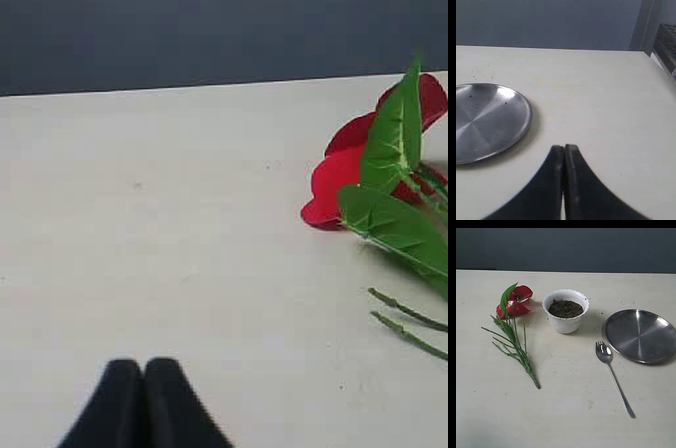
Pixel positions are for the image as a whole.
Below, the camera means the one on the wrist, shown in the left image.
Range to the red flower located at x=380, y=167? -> about 39.1 centimeters
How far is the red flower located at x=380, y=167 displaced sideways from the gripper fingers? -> right 14.7 centimeters
